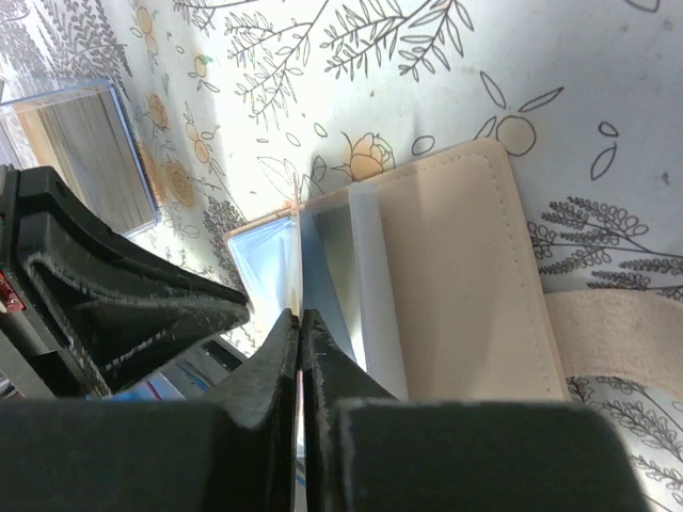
- Depth comparison between point x=378, y=210 and point x=330, y=388: which is farther?
- point x=378, y=210
- Please report the distance between the lens and point x=549, y=252. Answer in cm.
- 11.5 centimetres
- In this picture, how far from the camera is point x=137, y=362 (cm)?
- 20.8 centimetres
- What's the depth to point x=439, y=27 (cm)?
- 10.8 centimetres
